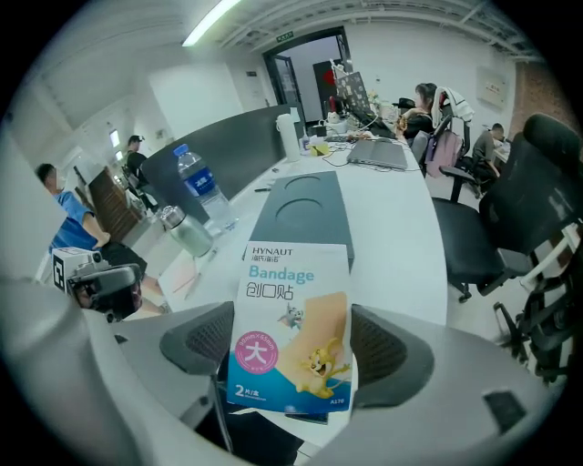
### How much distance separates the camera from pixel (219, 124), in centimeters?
30.9 centimeters from the camera.

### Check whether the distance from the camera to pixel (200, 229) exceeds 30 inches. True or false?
False

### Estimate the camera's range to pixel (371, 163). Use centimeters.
The depth is 41.2 centimeters.

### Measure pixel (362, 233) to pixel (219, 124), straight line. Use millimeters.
About 481 millimeters.

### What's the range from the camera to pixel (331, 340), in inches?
Its depth is about 3.0 inches.

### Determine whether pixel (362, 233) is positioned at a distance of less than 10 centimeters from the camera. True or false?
False

